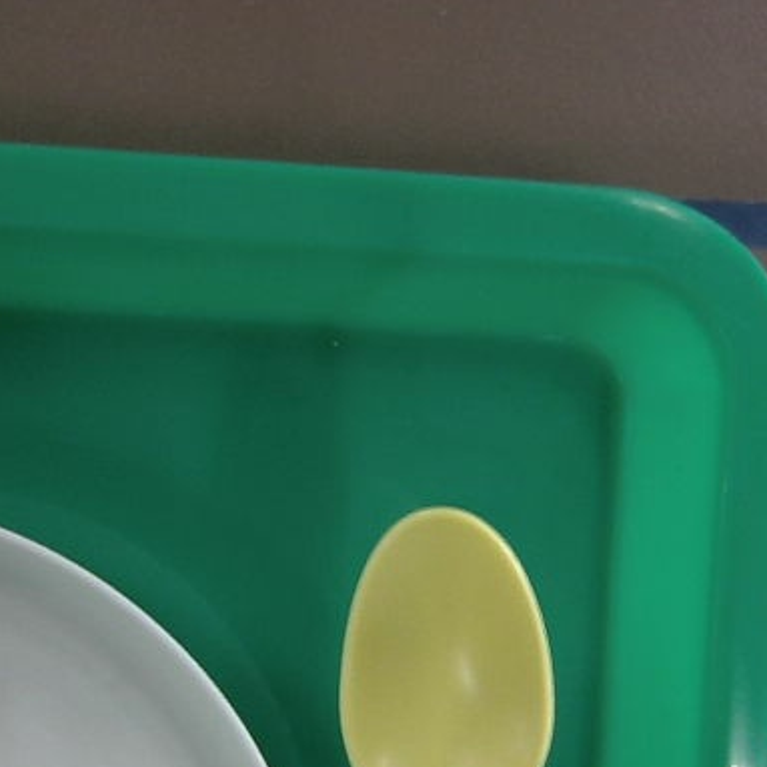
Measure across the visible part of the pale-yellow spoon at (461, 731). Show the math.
True size ≈ 3.4 cm
Edges: (341, 731), (553, 731)
Size in the image = 553 - 341 = 212 px
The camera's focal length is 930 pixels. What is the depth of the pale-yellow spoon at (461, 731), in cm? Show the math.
Distance from the camera = focal length · true size / size in the image = 930 · 3.4 / 212 = 14.9 cm
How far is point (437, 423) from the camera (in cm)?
19.8
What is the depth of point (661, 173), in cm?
20.0
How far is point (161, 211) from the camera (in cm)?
16.2
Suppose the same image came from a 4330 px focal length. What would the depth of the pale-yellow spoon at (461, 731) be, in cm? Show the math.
Distance from the camera = focal length · true size / size in the image = 4330 · 3.4 / 212 = 69.4 cm
